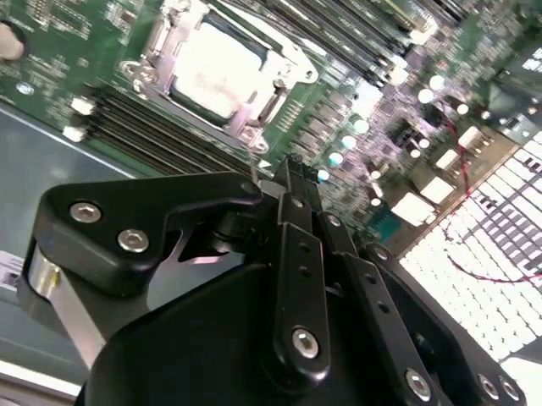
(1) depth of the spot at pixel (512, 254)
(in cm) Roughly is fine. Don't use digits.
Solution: Sixteen centimetres.
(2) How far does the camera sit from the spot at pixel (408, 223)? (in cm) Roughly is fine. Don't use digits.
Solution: Twenty-four centimetres.
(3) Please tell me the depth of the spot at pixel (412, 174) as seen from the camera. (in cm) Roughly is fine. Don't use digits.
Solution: Twenty-three centimetres.
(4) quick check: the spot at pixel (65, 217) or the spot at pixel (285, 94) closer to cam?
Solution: The spot at pixel (65, 217).
